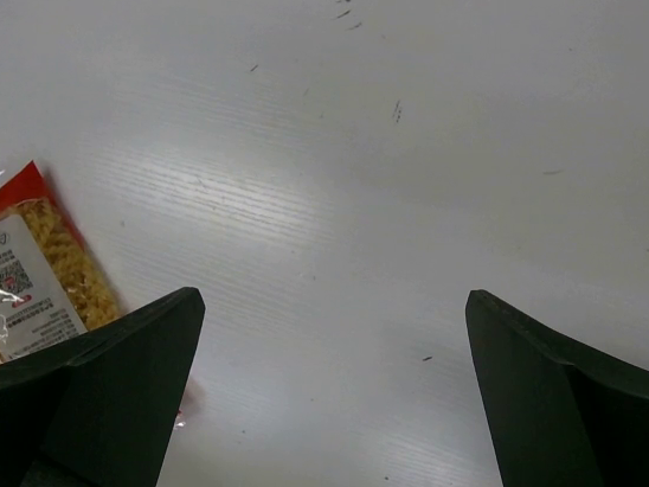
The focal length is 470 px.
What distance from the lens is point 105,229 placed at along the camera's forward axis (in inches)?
14.77

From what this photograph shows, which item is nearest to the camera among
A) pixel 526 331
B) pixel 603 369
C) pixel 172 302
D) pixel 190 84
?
pixel 603 369

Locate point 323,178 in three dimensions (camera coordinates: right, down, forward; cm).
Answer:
(0.0, -4.9, 35.1)

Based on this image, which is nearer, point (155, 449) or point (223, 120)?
point (155, 449)

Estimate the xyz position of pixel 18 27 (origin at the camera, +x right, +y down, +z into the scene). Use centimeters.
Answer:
(-25.4, -17.9, 39.6)

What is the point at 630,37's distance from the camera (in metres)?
0.320

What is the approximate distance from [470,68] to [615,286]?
189 mm

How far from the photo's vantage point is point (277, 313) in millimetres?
351

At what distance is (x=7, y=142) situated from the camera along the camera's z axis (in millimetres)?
392

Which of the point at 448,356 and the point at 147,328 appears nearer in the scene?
the point at 147,328

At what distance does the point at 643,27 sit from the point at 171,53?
35.7 cm

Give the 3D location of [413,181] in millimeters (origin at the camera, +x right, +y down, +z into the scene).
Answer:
(66, -45, 340)

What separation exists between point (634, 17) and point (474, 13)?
114mm

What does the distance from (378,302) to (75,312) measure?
0.221 meters

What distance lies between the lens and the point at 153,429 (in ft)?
0.382

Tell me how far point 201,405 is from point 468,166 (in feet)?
0.879

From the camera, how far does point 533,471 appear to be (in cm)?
9.4

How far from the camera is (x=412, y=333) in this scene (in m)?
0.335

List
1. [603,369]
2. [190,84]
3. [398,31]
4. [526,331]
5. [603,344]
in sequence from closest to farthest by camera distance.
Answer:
[603,369], [526,331], [603,344], [398,31], [190,84]

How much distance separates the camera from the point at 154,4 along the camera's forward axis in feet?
1.241

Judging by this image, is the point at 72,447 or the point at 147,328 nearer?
the point at 72,447

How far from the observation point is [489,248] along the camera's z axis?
330mm

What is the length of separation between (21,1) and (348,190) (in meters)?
0.319
